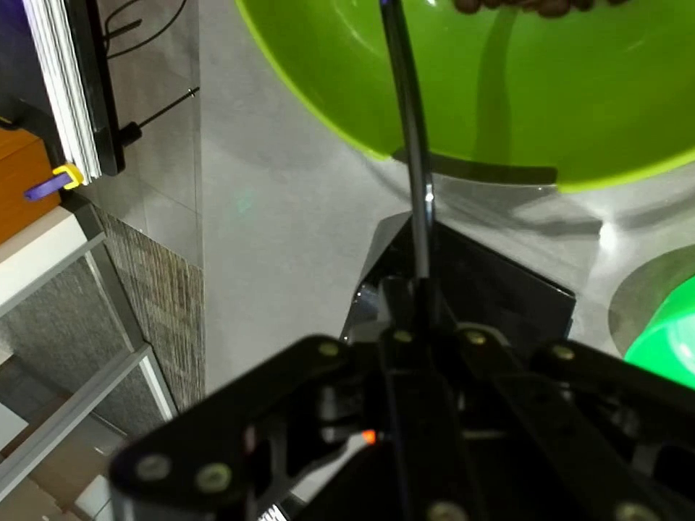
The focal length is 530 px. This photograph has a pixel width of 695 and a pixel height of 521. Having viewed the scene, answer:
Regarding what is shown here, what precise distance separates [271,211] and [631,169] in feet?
0.903

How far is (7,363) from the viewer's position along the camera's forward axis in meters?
4.387

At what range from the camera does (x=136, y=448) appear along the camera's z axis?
3.44 inches

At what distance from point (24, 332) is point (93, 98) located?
4229 mm

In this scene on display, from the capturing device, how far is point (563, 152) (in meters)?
0.187

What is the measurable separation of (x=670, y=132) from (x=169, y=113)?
1.777 meters

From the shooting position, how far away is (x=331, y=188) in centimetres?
35.4

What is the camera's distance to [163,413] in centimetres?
367.4

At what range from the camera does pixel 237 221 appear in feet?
1.408

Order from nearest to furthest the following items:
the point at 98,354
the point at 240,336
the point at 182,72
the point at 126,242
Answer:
the point at 240,336 < the point at 182,72 < the point at 126,242 < the point at 98,354

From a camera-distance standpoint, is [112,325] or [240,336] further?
[112,325]

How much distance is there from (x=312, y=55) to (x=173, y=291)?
2.510 m

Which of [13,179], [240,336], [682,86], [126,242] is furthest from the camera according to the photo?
[126,242]

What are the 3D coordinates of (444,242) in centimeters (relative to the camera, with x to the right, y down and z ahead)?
(5.6, -1.1, 31.5)

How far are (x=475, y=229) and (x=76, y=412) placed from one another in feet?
10.134

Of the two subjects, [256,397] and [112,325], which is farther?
[112,325]

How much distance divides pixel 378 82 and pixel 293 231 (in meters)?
0.200

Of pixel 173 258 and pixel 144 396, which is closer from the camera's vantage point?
pixel 173 258

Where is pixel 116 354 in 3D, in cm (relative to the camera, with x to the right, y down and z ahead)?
(-147.4, 59.9, 331.3)

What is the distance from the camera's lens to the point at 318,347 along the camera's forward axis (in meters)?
0.119

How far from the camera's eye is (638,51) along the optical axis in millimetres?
195

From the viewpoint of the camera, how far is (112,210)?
236.5 centimetres

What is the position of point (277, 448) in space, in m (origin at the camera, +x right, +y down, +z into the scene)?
(-0.014, 0.036, 0.102)
